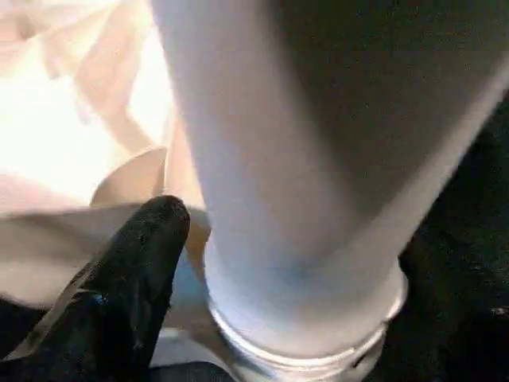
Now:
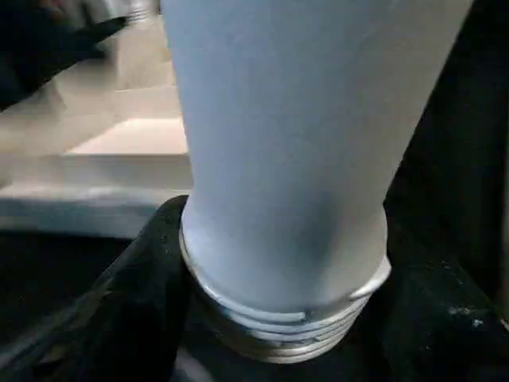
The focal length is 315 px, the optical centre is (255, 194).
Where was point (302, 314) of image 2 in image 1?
moved
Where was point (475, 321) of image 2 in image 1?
on the gripper
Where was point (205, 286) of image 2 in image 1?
moved
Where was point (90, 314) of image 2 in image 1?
on the gripper
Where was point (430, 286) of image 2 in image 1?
on the gripper
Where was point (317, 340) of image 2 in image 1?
on the gripper
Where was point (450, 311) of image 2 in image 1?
on the gripper
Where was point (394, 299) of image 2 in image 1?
on the gripper
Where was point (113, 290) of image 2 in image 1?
on the gripper
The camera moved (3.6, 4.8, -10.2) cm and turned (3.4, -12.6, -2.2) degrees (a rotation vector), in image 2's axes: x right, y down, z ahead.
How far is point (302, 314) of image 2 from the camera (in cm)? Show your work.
In image 1: it moved, so can't triangulate
Depth ≈ 6.8 cm
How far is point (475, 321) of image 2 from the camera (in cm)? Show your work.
In image 1: it moves with the camera, so can't triangulate
Depth ≈ 5.2 cm
